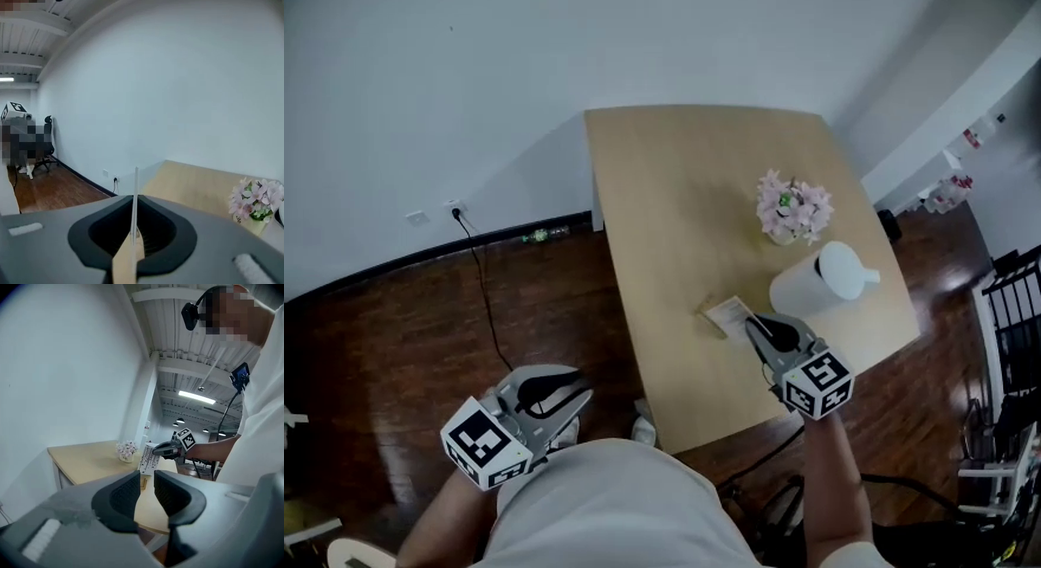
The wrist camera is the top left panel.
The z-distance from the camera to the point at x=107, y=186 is one hundred thirty-three centimetres.
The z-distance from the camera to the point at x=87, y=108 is one hundred twenty-two centimetres.
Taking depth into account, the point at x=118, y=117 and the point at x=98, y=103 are thirty-six centimetres apart.
